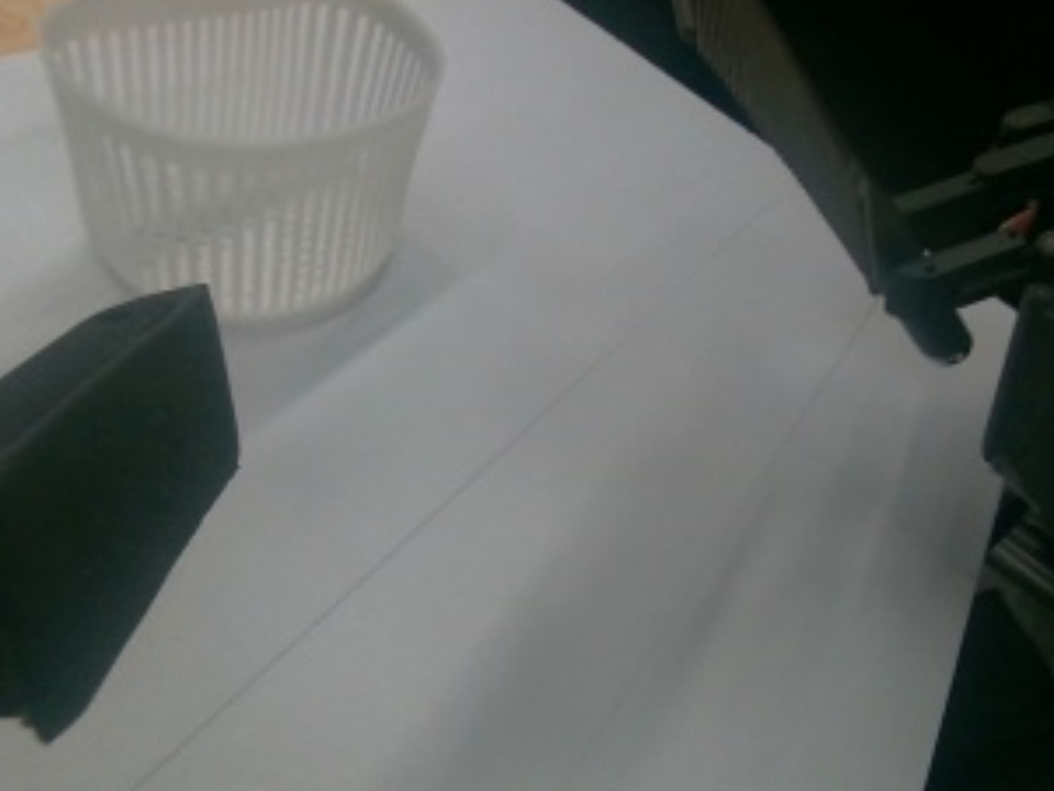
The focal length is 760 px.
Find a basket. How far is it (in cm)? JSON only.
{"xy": [246, 89], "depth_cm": 31.9}
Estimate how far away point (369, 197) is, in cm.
28.5
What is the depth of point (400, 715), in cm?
23.3
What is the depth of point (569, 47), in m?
0.549
